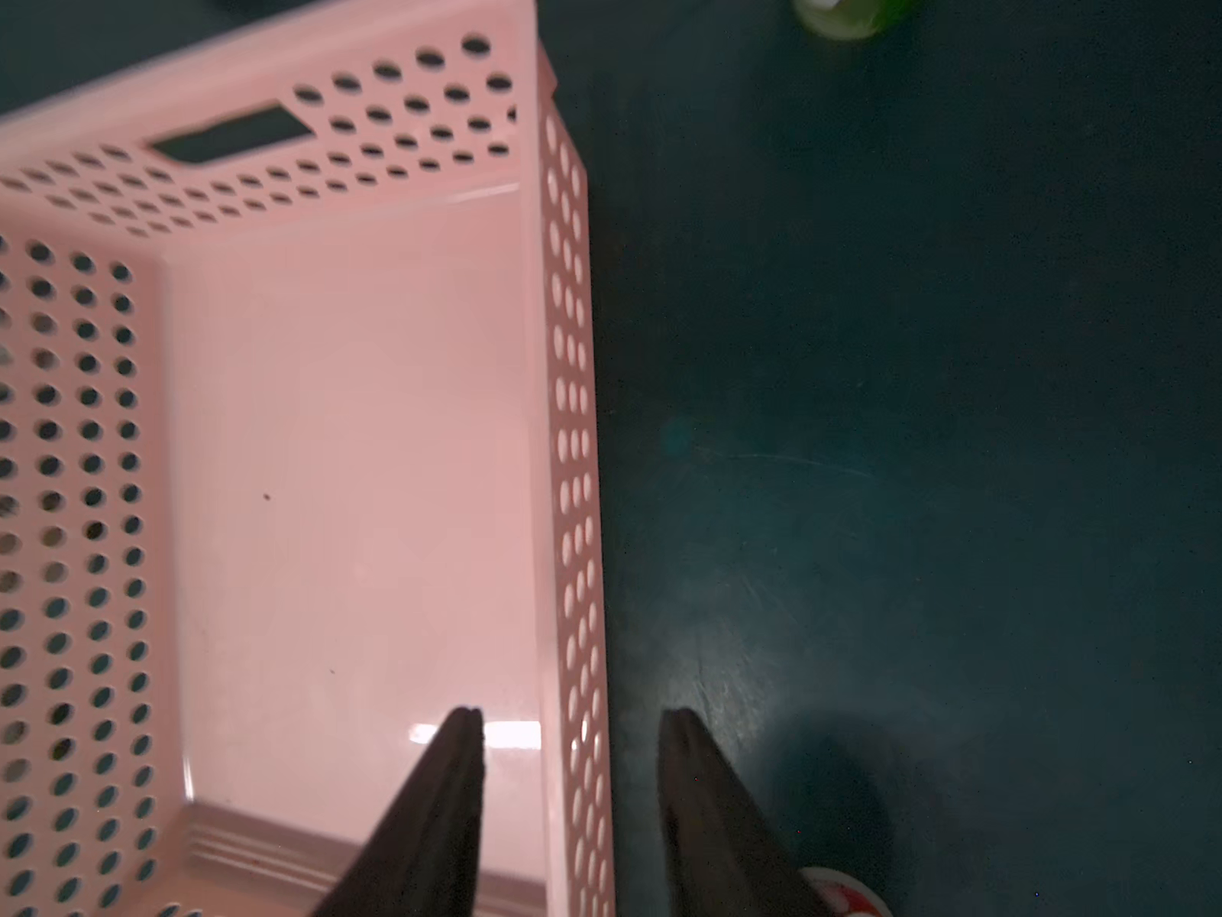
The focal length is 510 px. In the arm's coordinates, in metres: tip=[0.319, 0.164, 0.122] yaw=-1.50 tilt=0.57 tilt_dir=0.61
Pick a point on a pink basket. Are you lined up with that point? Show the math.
Pink basket: at (266, 390)
Where the gripper would land: (651, 596)
Offset right in the picture ≈ -0.188 m
Offset up in the picture ≈ 0.079 m
Picture right, in the arm's axes = (cos(yaw), sin(yaw)) = (cos(-1.50), sin(-1.50)) = (0.071, -0.997)
Picture up, in the arm's axes = (-sin(yaw), cos(yaw)) = (0.997, 0.071)
Move = offset right × picture right + offset up × picture up = -0.188 × (0.071, -0.997) + 0.079 × (0.997, 0.071) = (0.065, 0.193) m
Target = tip + move = (0.319, 0.164) + (0.065, 0.193) = (0.384, 0.357) m
Distance to move = √(0.065² + 0.193²) = 0.204 m
Lined up (within 0.02 m)? 0.204 ≥ 0.02, so no
